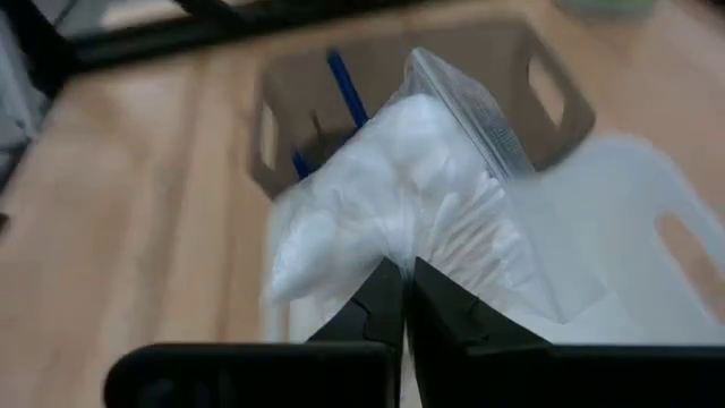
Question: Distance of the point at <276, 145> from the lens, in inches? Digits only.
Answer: 13.2

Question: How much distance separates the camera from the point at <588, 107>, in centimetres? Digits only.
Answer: 31.0

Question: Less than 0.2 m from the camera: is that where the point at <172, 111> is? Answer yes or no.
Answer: no

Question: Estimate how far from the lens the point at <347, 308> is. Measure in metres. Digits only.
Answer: 0.070

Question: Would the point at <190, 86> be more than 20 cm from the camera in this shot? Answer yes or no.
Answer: yes

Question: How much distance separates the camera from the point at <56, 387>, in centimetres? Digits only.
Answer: 23.2

